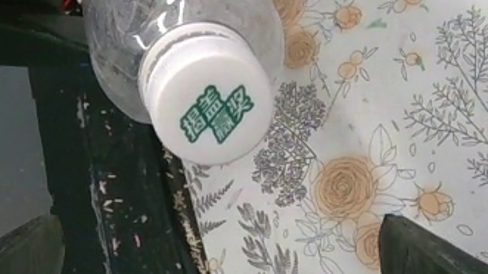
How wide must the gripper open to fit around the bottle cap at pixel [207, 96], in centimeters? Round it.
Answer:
Somewhere near 3 centimeters.
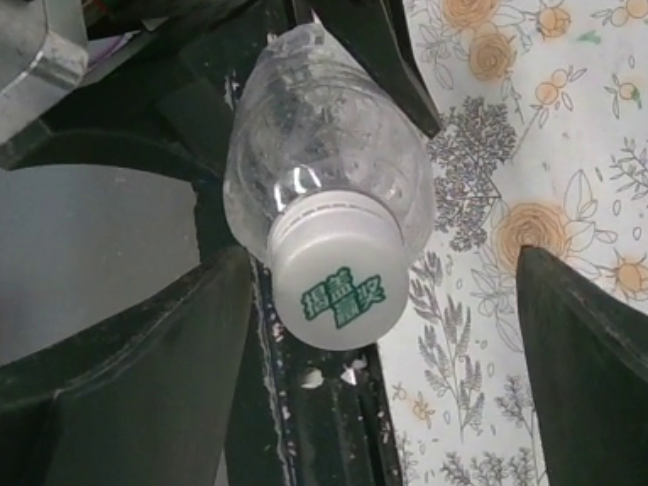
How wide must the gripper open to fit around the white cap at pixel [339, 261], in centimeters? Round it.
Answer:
Somewhere near 3 centimeters.
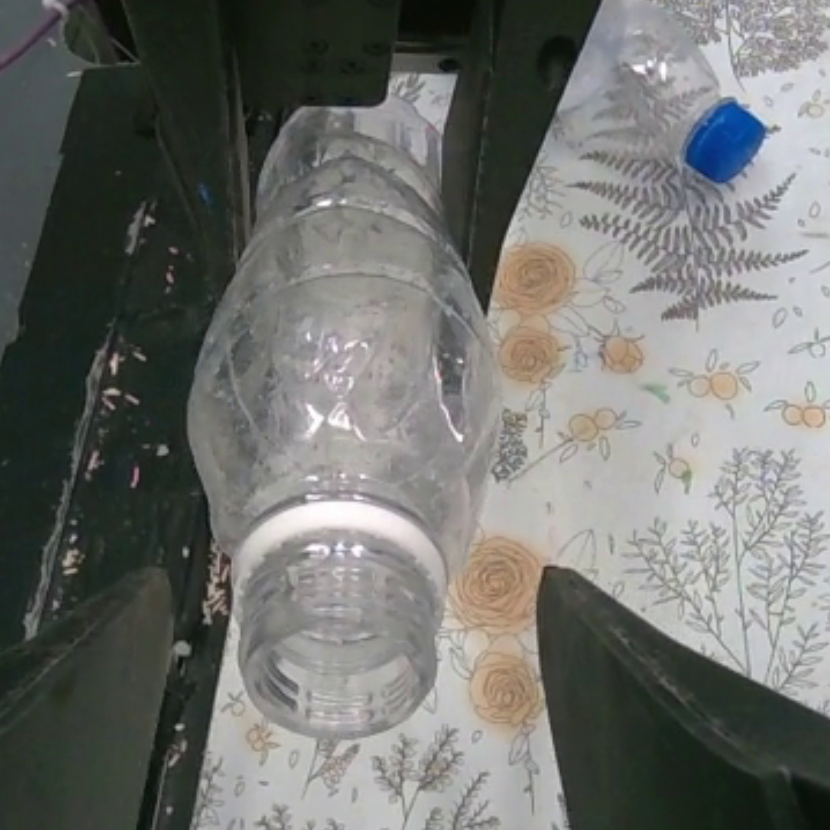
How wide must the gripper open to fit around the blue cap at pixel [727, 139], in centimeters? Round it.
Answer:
Somewhere near 3 centimeters.
